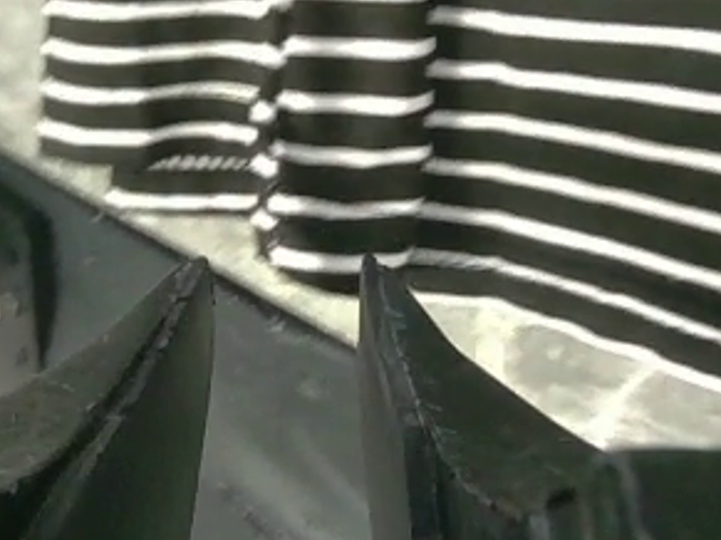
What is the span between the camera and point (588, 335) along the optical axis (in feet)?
0.60

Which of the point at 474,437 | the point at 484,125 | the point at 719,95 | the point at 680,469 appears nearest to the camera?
the point at 680,469

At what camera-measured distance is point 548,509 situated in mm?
43

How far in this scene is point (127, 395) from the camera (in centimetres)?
9.6

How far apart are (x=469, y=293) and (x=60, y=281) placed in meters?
0.17

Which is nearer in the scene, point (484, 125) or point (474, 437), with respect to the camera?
point (474, 437)

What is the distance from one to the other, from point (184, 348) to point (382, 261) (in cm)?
6.2

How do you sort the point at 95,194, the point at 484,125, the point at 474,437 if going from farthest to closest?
the point at 95,194 > the point at 484,125 > the point at 474,437

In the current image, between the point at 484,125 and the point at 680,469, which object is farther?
the point at 484,125

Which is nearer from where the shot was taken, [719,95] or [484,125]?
[719,95]

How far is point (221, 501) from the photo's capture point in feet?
0.95

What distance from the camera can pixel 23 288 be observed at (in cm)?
32.4

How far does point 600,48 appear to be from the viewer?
159mm

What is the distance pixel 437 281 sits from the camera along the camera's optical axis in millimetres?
195

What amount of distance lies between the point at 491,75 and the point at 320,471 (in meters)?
0.12

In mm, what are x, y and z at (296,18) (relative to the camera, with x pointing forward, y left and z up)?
(166, 11, 44)

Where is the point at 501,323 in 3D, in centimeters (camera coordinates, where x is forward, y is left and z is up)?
(19.7, -2.8, -1.0)

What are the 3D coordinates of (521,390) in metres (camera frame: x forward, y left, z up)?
(0.199, -0.032, -0.023)

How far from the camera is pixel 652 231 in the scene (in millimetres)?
166

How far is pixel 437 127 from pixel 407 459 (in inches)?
4.13

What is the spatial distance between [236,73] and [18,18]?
0.386 ft

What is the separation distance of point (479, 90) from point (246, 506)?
155mm

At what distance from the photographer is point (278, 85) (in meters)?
0.17
